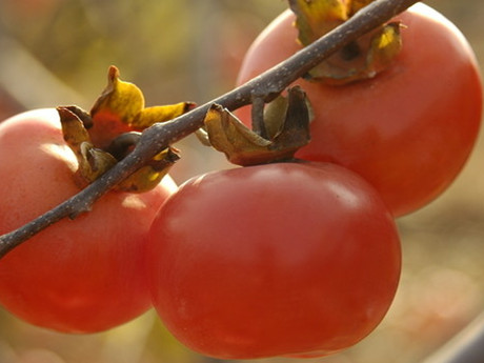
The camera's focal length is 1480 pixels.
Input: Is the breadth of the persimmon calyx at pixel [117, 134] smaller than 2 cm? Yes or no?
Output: No.
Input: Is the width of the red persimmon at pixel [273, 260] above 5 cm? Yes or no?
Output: Yes.
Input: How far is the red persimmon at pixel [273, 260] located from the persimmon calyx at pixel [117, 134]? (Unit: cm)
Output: 7
